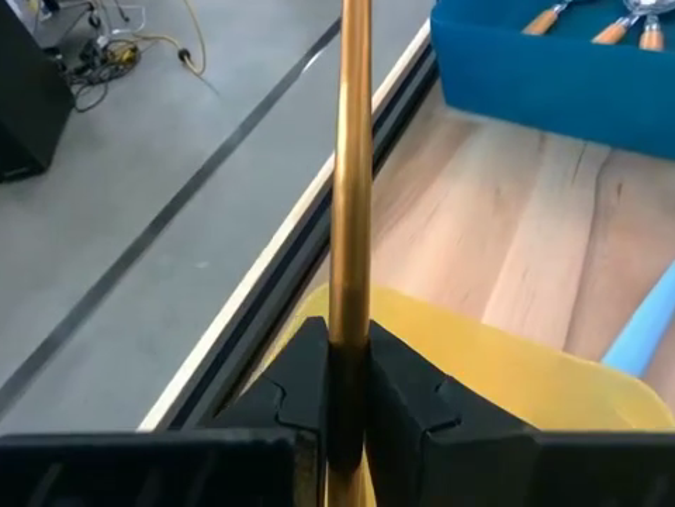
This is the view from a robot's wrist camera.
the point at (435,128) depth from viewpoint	0.335 m
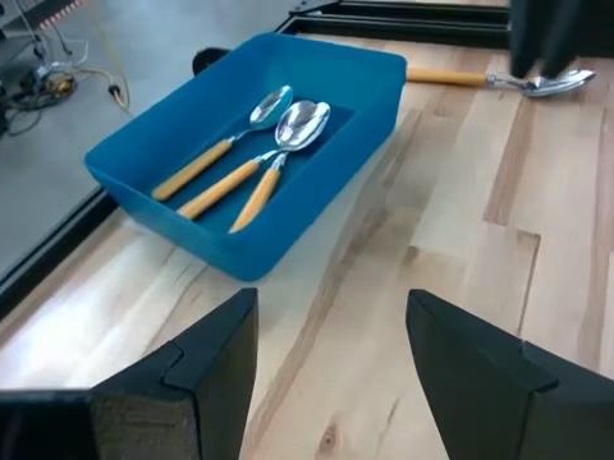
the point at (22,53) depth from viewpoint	2.784 m
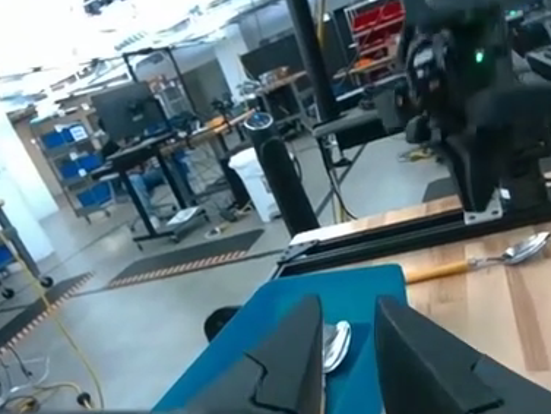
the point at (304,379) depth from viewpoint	0.065 m
